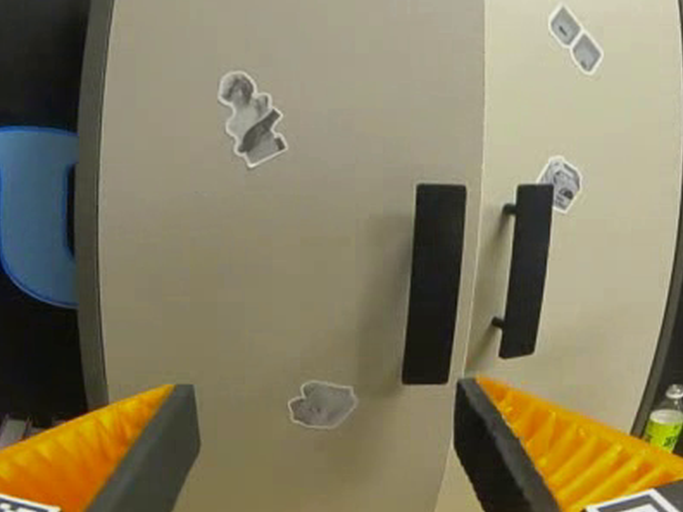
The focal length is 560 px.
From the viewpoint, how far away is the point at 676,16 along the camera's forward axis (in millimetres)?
452

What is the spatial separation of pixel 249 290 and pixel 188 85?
0.147m

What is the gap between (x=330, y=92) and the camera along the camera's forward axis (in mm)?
308

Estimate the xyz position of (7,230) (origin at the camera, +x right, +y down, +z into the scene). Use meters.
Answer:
(-0.577, -0.020, 0.840)

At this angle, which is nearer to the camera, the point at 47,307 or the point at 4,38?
the point at 4,38

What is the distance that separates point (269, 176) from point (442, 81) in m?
0.122

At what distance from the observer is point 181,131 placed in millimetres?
312

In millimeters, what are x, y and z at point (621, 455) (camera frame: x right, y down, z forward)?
(60, 54, 104)

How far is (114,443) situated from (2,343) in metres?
0.949

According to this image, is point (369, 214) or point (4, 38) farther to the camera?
point (4, 38)

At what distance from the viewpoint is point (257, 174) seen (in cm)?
32.0

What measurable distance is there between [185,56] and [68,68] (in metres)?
0.670

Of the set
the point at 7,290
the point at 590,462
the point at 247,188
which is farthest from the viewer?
the point at 7,290

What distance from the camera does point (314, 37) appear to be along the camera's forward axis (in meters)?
0.299

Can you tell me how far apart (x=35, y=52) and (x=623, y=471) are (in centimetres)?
99.1

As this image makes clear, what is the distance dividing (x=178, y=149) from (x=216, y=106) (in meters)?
0.038

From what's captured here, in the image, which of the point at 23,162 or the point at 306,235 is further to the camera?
the point at 23,162

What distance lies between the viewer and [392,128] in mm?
315

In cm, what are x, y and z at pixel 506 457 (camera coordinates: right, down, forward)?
(3.6, 5.3, 11.3)

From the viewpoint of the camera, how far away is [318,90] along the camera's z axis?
0.308m

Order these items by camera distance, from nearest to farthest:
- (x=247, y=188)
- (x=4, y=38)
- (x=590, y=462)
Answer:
(x=590, y=462) → (x=247, y=188) → (x=4, y=38)

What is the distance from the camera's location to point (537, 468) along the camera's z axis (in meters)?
0.106

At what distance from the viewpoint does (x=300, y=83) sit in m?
0.307
